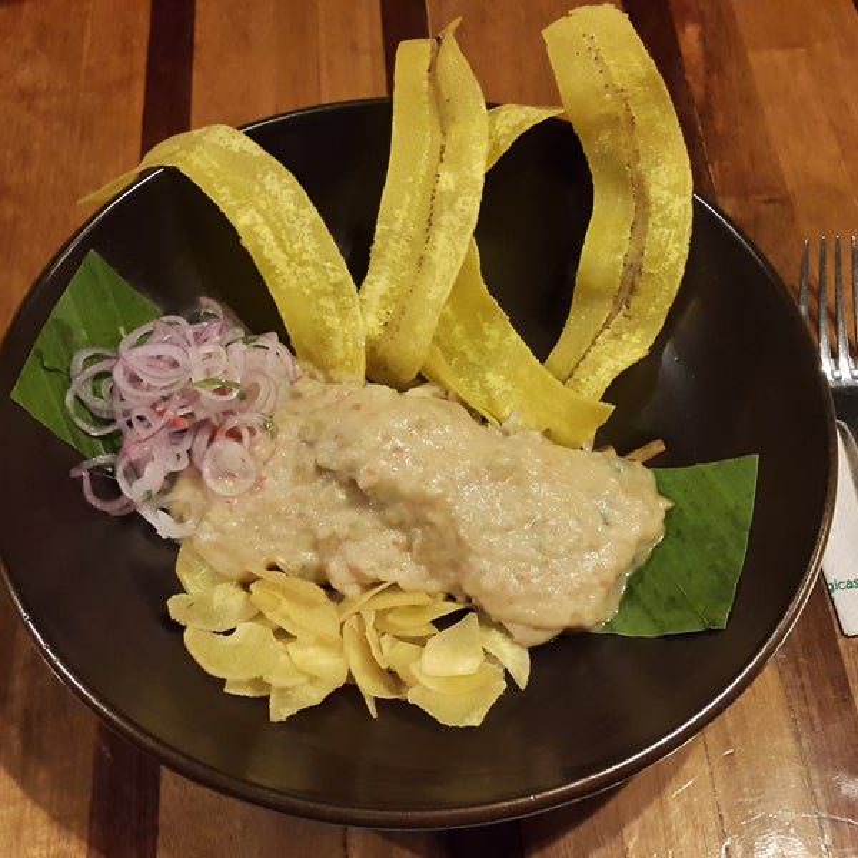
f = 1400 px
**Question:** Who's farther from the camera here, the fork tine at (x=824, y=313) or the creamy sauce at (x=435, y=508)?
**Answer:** fork tine

